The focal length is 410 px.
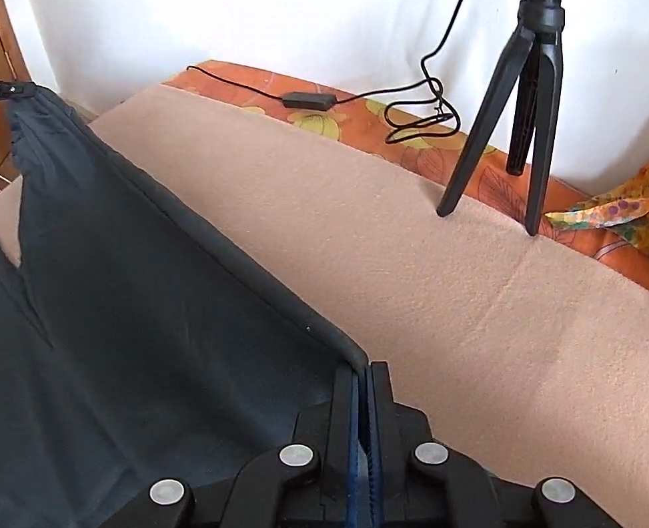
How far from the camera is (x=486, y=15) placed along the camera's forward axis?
297 millimetres

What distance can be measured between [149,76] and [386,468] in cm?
90.6

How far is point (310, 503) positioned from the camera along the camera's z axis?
0.223 ft

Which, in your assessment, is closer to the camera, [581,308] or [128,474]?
[128,474]

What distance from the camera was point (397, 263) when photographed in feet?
0.978

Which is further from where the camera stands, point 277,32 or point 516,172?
point 277,32

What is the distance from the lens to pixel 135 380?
24.3cm

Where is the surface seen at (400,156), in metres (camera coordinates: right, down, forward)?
(0.072, -0.103, 0.379)

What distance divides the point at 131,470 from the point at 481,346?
0.777ft

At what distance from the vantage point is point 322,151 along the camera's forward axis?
0.388 meters

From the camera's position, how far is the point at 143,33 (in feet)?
2.176

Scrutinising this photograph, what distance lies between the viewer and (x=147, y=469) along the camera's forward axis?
0.680 ft

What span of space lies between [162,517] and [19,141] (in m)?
0.480

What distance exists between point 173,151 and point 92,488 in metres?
0.338

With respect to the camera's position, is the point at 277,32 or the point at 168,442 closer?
the point at 168,442

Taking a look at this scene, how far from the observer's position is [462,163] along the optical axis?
290 mm

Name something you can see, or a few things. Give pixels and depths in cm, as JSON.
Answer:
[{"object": "dark grey pants", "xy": [97, 328], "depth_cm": 26.8}, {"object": "soft peach blanket", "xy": [484, 300], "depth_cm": 27.3}, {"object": "small black tripod", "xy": [524, 101], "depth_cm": 27.2}]

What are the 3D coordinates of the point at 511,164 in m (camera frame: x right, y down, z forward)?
(0.169, -0.092, 0.340)
